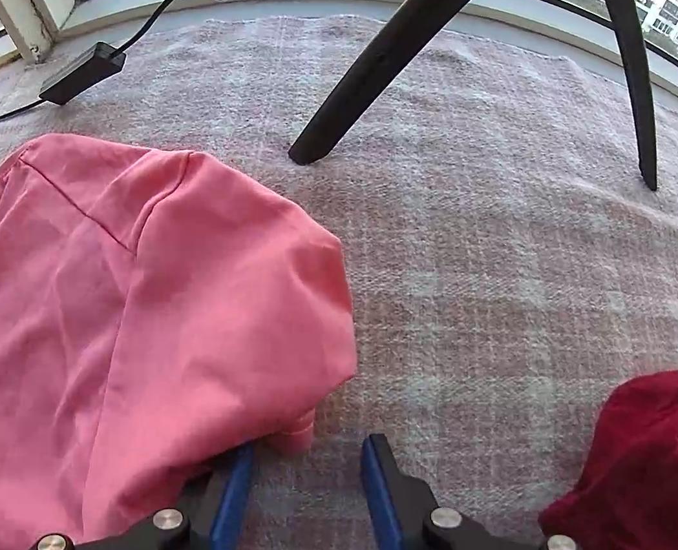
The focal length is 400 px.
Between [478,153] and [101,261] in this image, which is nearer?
[101,261]

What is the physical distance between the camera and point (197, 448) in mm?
89

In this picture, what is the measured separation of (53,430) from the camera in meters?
0.110

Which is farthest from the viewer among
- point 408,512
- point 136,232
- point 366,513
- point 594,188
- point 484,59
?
point 484,59

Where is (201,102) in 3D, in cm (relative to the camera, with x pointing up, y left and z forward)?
(9.2, 6.8, 18.5)

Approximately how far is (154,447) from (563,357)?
0.144 metres

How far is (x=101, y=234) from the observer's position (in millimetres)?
140

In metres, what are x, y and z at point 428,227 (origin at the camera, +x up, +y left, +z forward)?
(0.019, -0.035, 0.155)

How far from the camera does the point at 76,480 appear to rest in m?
0.101

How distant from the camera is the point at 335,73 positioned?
7.77 inches

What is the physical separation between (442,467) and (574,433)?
2.19 inches

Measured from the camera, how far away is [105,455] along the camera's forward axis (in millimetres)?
97

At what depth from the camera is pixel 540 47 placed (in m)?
0.236

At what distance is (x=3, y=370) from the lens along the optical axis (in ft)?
0.381

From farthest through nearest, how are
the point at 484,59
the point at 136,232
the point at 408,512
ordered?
the point at 484,59, the point at 136,232, the point at 408,512

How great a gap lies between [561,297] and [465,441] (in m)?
0.073

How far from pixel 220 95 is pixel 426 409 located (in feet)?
0.585

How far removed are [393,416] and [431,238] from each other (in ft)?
0.229

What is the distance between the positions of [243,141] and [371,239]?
0.076 m

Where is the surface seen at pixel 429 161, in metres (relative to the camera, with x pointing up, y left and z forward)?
(0.052, -0.041, 0.171)

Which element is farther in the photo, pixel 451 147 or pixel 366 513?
pixel 451 147

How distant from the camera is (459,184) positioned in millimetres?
166
